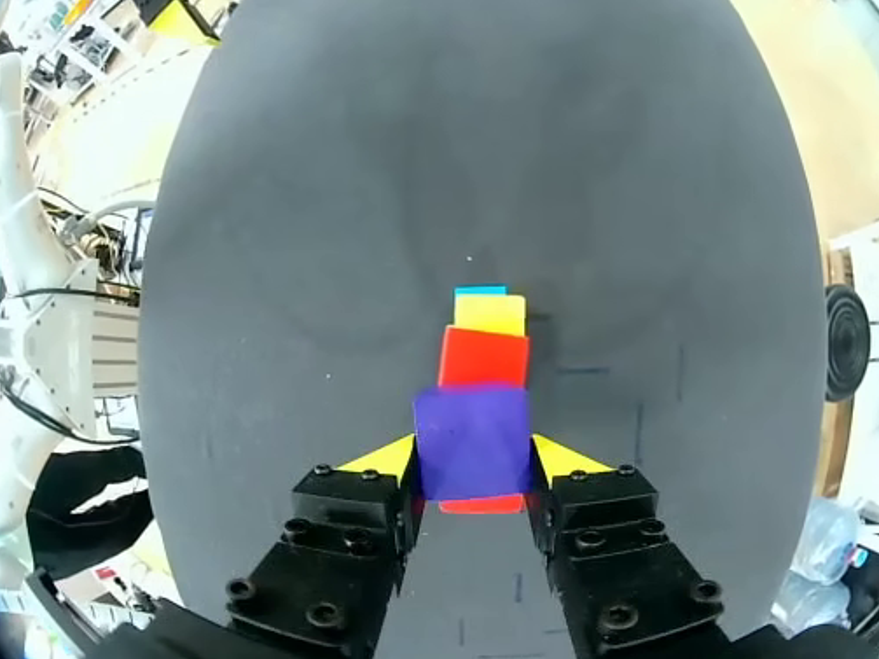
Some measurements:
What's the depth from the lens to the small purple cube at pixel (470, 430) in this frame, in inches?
Depth: 4.0 inches.

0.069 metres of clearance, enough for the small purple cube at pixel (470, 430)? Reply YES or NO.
YES

